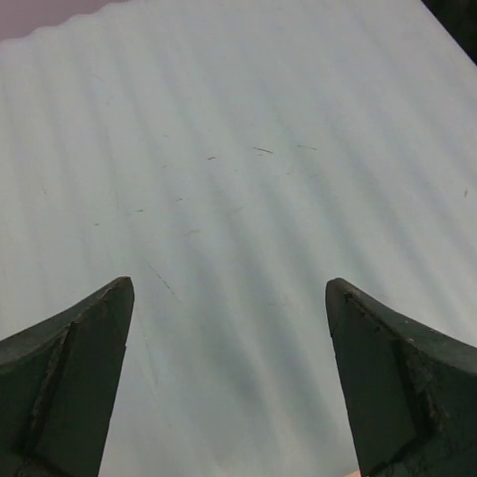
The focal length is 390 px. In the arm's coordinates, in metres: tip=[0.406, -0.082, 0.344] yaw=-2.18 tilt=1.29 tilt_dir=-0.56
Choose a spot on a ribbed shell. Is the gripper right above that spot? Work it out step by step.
Ribbed shell: at (241, 169)
Going straight down, the gripper lands at: (255, 329)
Gap right in the image ≈ -0.006 m
Gap up in the image ≈ 0.106 m
Image right, in the arm's axes = (cos(yaw), sin(yaw)) = (cos(-2.18), sin(-2.18)) = (-0.572, -0.820)
Image up, in the arm's axes = (-sin(yaw), cos(yaw)) = (0.820, -0.572)
Move = gap right × image right + gap up × image up = -0.006 × (-0.572, -0.820) + 0.106 × (0.820, -0.572) = (0.090, -0.056) m
Target = tip + move = (0.406, -0.082) + (0.090, -0.056) = (0.496, -0.138) m
Length of the move = √(0.090² + (-0.056)²) = 0.106 m
Lined up (within 0.02 m)? 0.106 ≥ 0.02, so no
